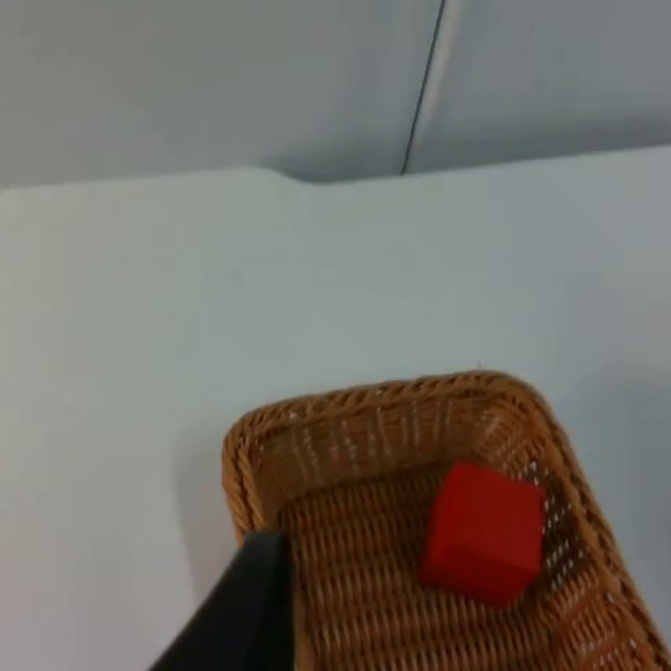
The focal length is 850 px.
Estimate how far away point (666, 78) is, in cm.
73.3
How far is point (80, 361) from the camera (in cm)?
55.4
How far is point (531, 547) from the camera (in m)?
0.429
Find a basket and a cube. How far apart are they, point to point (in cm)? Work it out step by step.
Basket: at (366, 403), depth: about 47.4 cm
Cube: at (485, 531), depth: about 43.2 cm
Difference in the image plane: about 8.4 cm
Depth difference = 47.4 - 43.2 = 4.2 cm
Total distance = sqrt(difference in the image plane^2 + depth difference^2) = sqrt(8.4^2 + 4.2^2) = 9.4 cm
